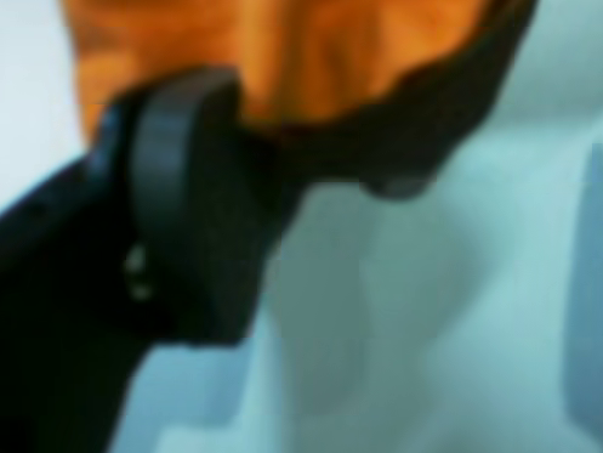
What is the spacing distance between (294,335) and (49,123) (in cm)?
6.1

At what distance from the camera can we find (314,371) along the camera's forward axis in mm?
126

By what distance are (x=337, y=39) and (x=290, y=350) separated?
0.058 meters

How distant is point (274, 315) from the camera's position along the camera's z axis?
0.420ft

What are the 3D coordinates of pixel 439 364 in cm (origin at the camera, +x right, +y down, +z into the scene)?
(2.6, 2.5, 12.3)

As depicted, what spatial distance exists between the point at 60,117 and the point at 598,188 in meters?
0.102

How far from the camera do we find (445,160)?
4.85 inches

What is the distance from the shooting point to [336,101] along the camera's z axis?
10.2 cm

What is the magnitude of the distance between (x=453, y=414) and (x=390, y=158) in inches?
1.90

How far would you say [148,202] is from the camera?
78 mm

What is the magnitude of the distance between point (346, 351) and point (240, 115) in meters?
0.052

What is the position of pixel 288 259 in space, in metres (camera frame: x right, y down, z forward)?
(-0.002, 0.006, 0.128)

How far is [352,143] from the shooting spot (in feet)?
0.413

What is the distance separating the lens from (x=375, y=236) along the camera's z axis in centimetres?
12.5

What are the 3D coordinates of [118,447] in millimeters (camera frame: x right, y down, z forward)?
(-31, 38, 132)

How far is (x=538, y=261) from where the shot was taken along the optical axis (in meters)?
0.120

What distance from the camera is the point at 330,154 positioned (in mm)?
127

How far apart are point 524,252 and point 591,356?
0.074 ft
